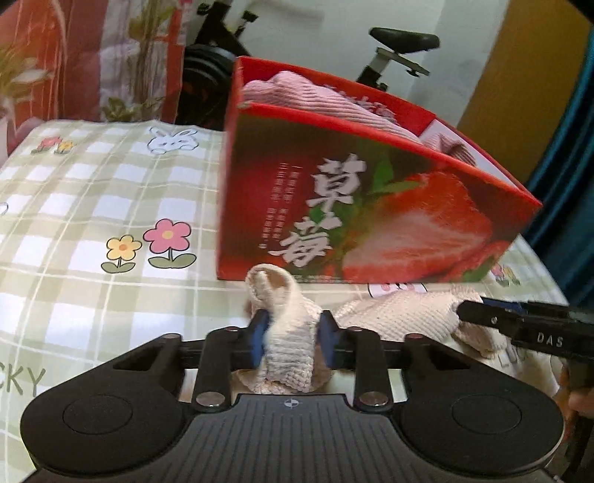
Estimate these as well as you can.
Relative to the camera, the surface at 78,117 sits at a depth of 40.2 cm.
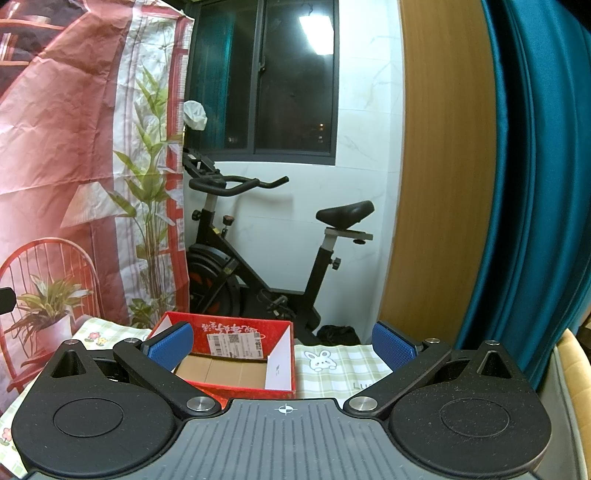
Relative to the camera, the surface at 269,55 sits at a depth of 136.6 cm.
